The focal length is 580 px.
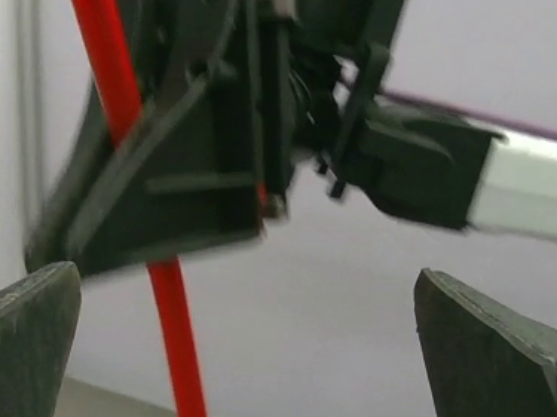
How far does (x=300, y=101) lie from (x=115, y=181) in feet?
0.410

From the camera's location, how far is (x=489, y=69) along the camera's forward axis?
0.669 metres

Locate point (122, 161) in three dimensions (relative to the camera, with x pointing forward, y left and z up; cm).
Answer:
(18.0, 4.9, 1.5)

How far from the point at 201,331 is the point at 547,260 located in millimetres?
479

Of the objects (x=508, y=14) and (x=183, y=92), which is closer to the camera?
(x=183, y=92)

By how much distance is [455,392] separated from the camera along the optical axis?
12.2cm

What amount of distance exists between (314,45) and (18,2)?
67.7 centimetres

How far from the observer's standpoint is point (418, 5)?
0.676 metres

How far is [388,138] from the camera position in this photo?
0.296 m

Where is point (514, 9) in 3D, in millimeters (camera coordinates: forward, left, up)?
(648, -259, 218)

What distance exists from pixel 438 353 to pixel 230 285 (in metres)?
0.711

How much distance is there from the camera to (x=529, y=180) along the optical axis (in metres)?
0.309

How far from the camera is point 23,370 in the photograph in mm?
110

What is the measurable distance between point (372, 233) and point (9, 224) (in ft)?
1.771

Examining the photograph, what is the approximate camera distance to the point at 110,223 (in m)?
0.169

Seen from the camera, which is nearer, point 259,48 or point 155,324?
point 259,48

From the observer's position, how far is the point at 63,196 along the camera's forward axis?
0.176 m

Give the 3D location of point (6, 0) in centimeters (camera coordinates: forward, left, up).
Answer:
(79.4, 37.9, 29.0)

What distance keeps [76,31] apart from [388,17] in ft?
2.070

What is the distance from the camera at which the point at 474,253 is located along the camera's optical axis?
72.4 cm

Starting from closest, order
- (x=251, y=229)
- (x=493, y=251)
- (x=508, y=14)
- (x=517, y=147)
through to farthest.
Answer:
1. (x=251, y=229)
2. (x=517, y=147)
3. (x=508, y=14)
4. (x=493, y=251)

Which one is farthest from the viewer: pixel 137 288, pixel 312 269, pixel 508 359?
pixel 137 288

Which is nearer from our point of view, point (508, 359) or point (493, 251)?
point (508, 359)
